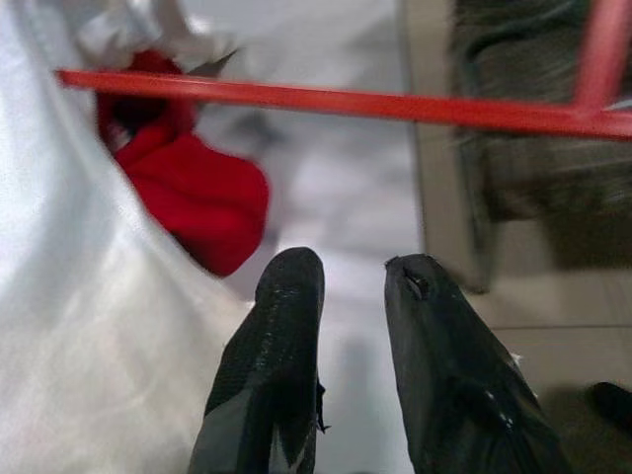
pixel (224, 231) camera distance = 0.188 meters.
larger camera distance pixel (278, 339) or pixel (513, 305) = Pixel (513, 305).
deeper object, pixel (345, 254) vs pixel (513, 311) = Pixel (513, 311).
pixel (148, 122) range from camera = 0.219 meters.
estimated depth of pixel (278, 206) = 0.234 meters.
